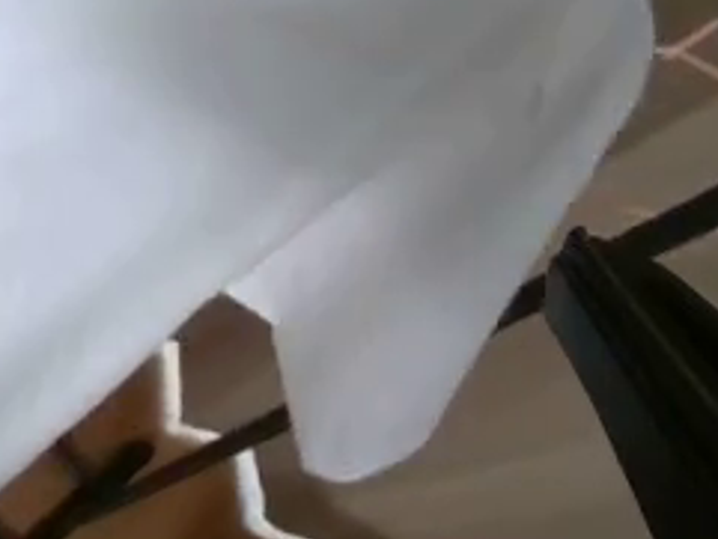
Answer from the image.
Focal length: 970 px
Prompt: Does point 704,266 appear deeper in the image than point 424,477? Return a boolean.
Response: false

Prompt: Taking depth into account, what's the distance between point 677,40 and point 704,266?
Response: I get 7.4 inches.

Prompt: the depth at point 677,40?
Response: Close to 30.0 inches.

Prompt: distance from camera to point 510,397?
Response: It's 41.9 inches away.

